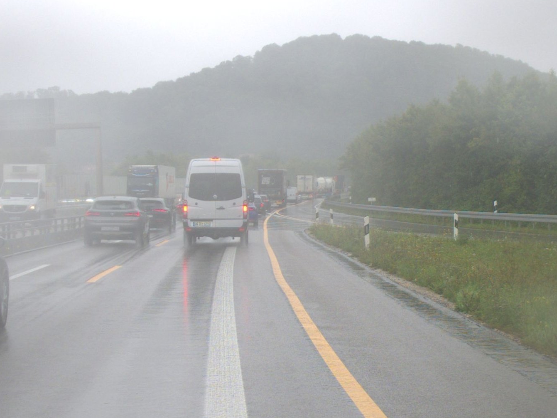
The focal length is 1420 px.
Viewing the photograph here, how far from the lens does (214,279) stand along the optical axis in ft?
138

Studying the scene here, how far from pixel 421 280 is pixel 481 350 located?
39.1 ft

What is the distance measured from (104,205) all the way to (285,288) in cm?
1973

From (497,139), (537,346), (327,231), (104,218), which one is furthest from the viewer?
(497,139)

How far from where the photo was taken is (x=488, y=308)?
19.3m

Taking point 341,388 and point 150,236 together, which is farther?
point 150,236

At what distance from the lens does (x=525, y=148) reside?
78.0m

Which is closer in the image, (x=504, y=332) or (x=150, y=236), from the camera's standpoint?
(x=504, y=332)

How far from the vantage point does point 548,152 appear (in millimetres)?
71907

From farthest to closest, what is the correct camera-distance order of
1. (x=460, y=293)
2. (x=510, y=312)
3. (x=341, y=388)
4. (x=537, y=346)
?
(x=460, y=293) → (x=510, y=312) → (x=537, y=346) → (x=341, y=388)

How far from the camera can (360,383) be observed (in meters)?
11.8

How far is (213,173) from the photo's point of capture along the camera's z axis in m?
41.8

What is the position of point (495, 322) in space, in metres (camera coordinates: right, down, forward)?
(2.74, 1.42, 18.07)

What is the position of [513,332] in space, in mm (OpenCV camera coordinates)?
(2722, 1419, 16590)

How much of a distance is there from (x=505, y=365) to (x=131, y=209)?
3000cm

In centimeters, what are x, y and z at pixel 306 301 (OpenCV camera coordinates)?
(39, 130, 2012)

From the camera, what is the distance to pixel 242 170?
4199 cm

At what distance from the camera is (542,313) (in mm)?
17252

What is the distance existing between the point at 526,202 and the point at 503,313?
57.8m

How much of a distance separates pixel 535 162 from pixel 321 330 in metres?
58.9

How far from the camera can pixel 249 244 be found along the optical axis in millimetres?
41743

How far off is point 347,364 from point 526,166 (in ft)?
214

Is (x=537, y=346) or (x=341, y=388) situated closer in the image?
(x=341, y=388)
